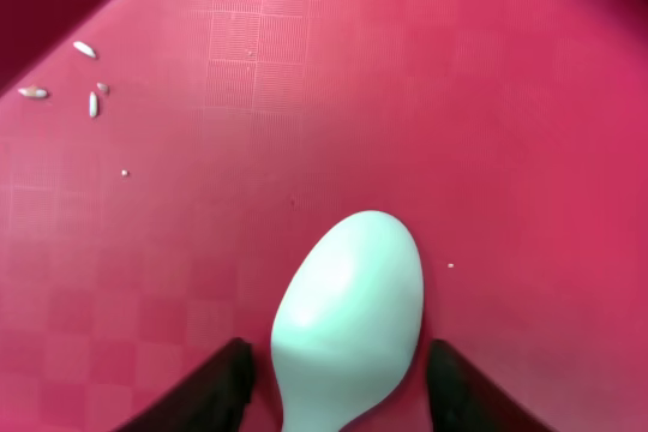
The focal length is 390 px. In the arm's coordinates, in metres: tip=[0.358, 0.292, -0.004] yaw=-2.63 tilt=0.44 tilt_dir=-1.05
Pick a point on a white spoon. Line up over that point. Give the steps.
White spoon: at (347, 318)
Spot straight below the gripper: (336, 358)
Error right in the picture ≈ 0.002 m
Error up in the picture ≈ 0.010 m
Picture right, in the arm's axes = (cos(yaw), sin(yaw)) = (cos(-2.63), sin(-2.63)) = (-0.872, -0.490)
Picture up, in the arm's axes = (-sin(yaw), cos(yaw)) = (0.490, -0.872)
Move = error right × picture right + error up × picture up = 0.002 × (-0.872, -0.490) + 0.010 × (0.490, -0.872) = (0.003, -0.010) m
Target = tip + move = (0.358, 0.292) + (0.003, -0.010) = (0.361, 0.282) m
Length of the move = √(0.003² + (-0.010)²) = 0.010 m
Lined up to begin with (within 0.02 m)? 0.010 < 0.02, so yes
